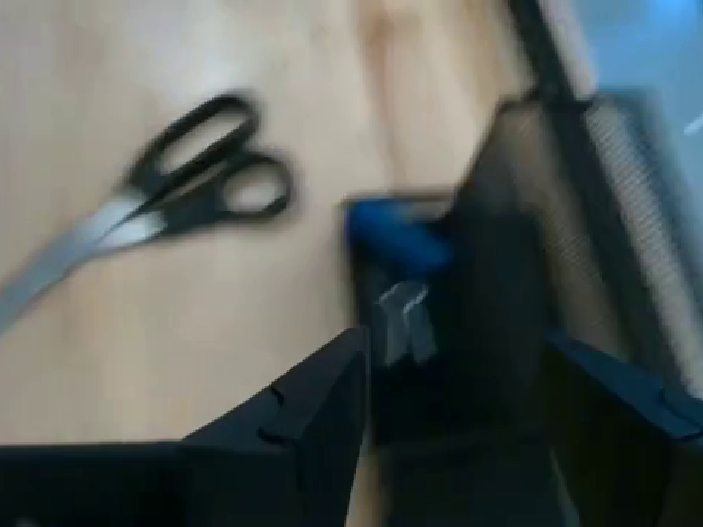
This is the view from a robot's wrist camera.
Operator: Image-space vertical direction needed to move the blue eraser @ (394, 234) onto the binder clip @ (403, 321): up or down?
Robot: down
Operator: Does the blue eraser @ (394, 234) appear to the left of the jaws? Return a boolean.
Robot: true
Operator: Moving left or right — which one takes the gripper away from the binder clip @ (403, 321)?
Robot: right
